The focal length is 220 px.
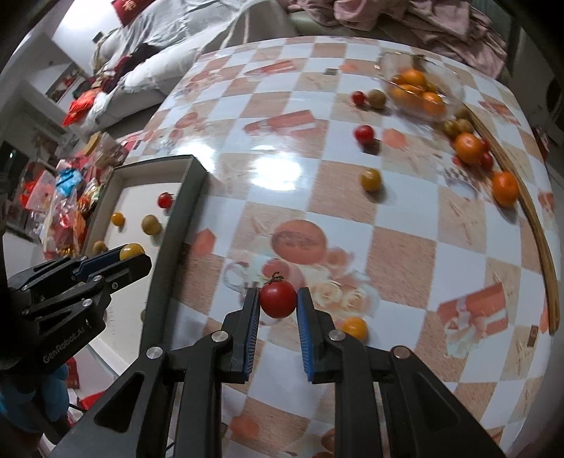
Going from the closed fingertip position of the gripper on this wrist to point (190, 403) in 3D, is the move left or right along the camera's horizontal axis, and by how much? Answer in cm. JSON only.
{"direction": "left", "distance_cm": 2.3}

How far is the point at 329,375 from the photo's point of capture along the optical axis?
0.199 ft

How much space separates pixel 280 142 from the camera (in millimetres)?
240

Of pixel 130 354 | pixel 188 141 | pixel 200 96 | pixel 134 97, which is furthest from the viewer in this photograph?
pixel 134 97

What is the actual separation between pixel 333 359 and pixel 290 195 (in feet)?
0.571

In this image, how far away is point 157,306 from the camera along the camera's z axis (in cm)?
19.9

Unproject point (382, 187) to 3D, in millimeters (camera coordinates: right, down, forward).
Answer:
(104, -52, 191)

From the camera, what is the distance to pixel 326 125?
23.0 cm

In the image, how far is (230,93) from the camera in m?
0.306

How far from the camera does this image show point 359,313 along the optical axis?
0.545ft

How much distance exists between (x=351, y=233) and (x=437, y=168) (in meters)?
0.128

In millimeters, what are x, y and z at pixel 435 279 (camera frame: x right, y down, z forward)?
(142, 35, 153)

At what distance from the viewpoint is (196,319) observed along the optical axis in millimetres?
205

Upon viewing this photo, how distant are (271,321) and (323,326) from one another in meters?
0.112

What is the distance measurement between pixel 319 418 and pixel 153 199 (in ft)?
1.090

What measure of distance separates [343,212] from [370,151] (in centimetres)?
8.1

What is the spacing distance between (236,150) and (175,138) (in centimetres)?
14.0

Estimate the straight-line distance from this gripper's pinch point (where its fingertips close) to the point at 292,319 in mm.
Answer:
62

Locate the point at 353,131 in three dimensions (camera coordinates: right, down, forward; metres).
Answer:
(0.089, -0.126, 0.218)

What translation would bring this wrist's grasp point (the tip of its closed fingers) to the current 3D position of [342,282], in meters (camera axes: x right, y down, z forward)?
(0.055, 0.000, 0.049)

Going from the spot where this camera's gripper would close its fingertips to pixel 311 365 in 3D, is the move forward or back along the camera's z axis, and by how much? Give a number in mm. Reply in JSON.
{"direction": "back", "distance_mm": 66}

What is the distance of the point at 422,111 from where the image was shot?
0.179 meters

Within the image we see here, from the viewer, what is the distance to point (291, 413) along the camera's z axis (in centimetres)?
15.3

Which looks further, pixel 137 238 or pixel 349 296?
pixel 137 238

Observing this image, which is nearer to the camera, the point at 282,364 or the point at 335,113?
the point at 282,364

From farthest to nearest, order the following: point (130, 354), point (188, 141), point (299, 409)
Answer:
1. point (188, 141)
2. point (130, 354)
3. point (299, 409)
